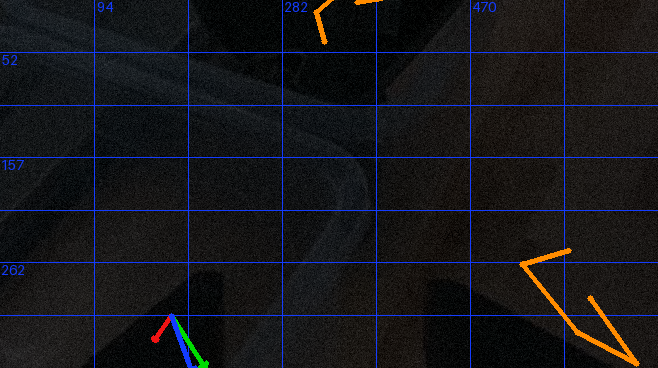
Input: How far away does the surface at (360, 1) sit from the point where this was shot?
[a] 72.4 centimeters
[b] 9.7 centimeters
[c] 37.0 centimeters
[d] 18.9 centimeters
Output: c
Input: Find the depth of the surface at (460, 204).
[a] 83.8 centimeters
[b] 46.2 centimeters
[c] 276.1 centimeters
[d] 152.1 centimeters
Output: b
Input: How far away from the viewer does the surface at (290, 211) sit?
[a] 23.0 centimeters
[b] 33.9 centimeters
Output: b
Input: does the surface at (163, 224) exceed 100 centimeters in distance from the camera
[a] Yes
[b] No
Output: b
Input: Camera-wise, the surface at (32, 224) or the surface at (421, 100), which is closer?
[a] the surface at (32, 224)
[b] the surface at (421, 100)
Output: b
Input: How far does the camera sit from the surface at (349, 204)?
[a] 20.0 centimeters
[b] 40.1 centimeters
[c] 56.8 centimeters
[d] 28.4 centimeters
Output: d
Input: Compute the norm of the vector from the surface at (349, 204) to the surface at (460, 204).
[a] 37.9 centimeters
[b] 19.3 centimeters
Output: b
